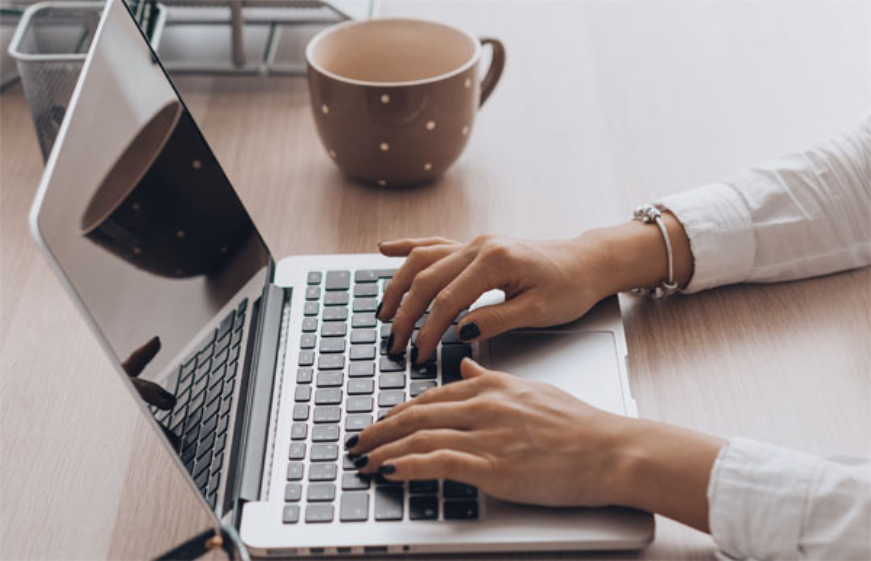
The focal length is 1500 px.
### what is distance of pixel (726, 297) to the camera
About 164 centimeters from the camera.

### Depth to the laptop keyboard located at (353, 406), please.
150 centimeters or so.

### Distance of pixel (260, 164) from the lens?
Depth: 190 centimeters.

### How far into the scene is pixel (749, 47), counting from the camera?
Close to 207 centimeters.

